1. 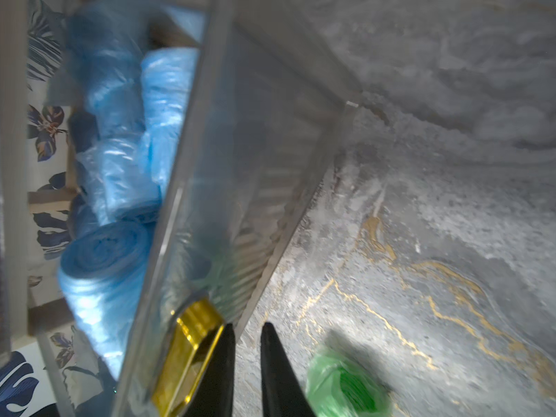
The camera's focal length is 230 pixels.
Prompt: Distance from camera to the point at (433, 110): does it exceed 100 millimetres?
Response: Yes

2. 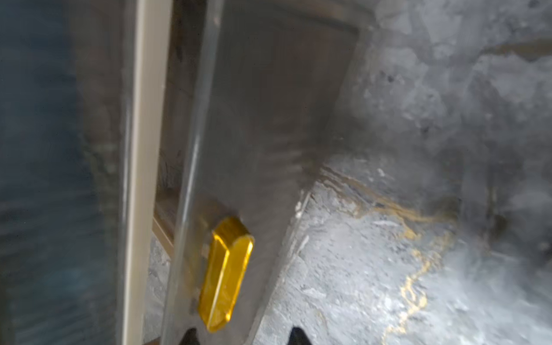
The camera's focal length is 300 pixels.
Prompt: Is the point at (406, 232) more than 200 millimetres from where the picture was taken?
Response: No

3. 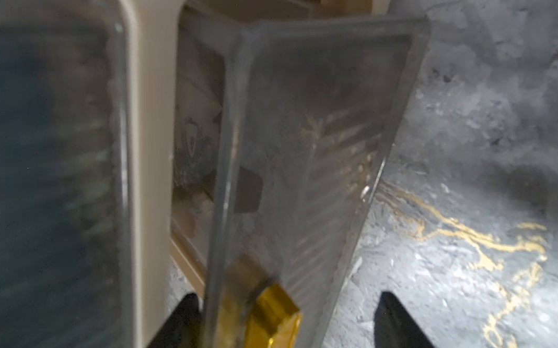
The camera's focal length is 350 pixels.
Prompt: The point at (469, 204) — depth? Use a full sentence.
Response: From the lens, the point at (469, 204) is about 112 millimetres away.

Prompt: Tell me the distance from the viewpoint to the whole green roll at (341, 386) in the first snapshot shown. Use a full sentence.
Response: Seen from the camera, the whole green roll at (341, 386) in the first snapshot shown lies at a depth of 167 millimetres.

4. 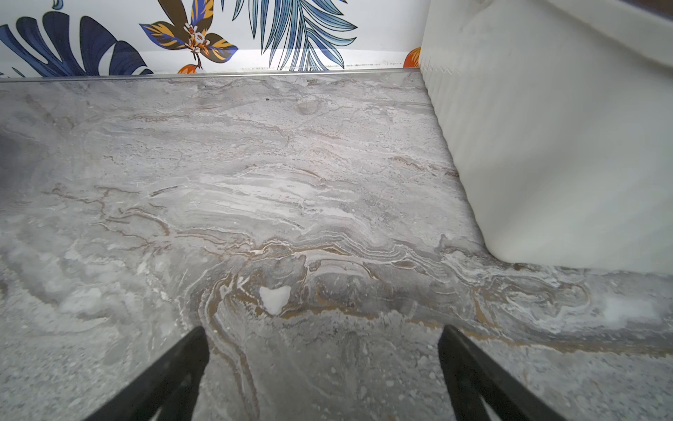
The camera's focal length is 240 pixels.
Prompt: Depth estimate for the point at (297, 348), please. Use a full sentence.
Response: In this image, the depth of the point at (297, 348) is roughly 139 millimetres.

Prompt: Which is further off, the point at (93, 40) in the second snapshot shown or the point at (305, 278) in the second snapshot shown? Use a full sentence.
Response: Looking at the point at (93, 40) in the second snapshot shown and the point at (305, 278) in the second snapshot shown, the one further back is the point at (305, 278) in the second snapshot shown.

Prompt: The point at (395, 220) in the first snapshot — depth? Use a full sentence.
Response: Along the camera's viewing axis, the point at (395, 220) in the first snapshot is 161 millimetres out.

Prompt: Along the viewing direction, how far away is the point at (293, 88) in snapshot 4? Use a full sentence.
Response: The point at (293, 88) in snapshot 4 is at a depth of 322 millimetres.

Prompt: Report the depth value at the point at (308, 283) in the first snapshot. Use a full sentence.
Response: In camera coordinates, the point at (308, 283) in the first snapshot has a depth of 198 millimetres.

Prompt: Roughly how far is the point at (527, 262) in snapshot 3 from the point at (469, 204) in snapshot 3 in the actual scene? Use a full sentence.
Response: A straight line from the point at (527, 262) in snapshot 3 to the point at (469, 204) in snapshot 3 would be 21 millimetres long.

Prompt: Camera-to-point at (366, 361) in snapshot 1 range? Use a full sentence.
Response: The camera's distance to the point at (366, 361) in snapshot 1 comes out to 179 millimetres.

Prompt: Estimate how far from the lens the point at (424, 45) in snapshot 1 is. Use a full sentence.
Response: The point at (424, 45) in snapshot 1 lies at roughly 145 millimetres from the camera.

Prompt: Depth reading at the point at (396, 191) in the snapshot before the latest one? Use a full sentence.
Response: From the look of it, the point at (396, 191) in the snapshot before the latest one is 130 millimetres from the camera.

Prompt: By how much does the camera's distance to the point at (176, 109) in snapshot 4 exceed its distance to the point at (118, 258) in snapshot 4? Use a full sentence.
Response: Along the optical axis, the point at (176, 109) in snapshot 4 is offset behind the point at (118, 258) in snapshot 4 by 121 millimetres.

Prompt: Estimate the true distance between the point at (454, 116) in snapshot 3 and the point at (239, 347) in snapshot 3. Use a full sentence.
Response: As the crow flies, the point at (454, 116) in snapshot 3 to the point at (239, 347) in snapshot 3 is 89 millimetres.

